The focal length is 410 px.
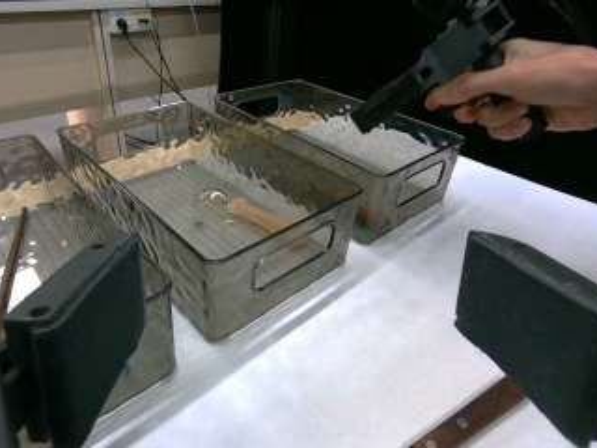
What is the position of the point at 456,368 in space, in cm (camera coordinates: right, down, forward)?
(10.9, 10.0, 28.7)

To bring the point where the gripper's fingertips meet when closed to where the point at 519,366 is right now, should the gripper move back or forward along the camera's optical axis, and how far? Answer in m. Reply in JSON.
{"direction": "back", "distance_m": 0.031}

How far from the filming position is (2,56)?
1191 mm

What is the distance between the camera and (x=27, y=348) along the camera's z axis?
0.060 m

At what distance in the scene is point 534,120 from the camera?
33.6 centimetres

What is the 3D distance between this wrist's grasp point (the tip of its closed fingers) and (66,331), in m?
0.065

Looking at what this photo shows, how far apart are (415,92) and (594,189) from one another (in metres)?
0.611

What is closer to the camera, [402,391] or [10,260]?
[402,391]

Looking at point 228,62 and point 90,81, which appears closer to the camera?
point 228,62

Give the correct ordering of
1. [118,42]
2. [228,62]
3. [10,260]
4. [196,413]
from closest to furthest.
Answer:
[196,413] < [10,260] < [228,62] < [118,42]

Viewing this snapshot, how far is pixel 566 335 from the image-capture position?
7.2 cm

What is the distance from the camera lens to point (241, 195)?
1.469 feet

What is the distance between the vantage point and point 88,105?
1.430 meters

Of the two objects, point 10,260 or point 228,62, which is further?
point 228,62

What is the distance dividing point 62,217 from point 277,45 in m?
0.891

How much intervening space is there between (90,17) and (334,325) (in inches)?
56.94

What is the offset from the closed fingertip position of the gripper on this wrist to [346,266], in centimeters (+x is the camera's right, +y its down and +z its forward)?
(4.0, 3.0, 25.4)

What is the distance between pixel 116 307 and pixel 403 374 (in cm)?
24.2

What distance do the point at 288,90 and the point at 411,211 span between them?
26.4 centimetres

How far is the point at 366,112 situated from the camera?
357 millimetres

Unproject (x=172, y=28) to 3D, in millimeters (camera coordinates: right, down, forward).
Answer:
(-478, -739, 1498)

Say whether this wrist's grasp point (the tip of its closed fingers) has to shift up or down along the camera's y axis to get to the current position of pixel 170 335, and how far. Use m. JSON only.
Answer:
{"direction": "down", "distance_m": 0.059}

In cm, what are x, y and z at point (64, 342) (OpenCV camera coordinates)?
(-3.7, 1.9, 6.2)

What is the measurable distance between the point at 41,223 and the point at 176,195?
0.133 meters

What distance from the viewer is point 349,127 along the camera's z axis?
549 mm

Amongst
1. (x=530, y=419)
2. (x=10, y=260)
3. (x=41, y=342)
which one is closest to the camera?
(x=41, y=342)

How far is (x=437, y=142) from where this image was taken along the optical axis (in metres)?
0.467
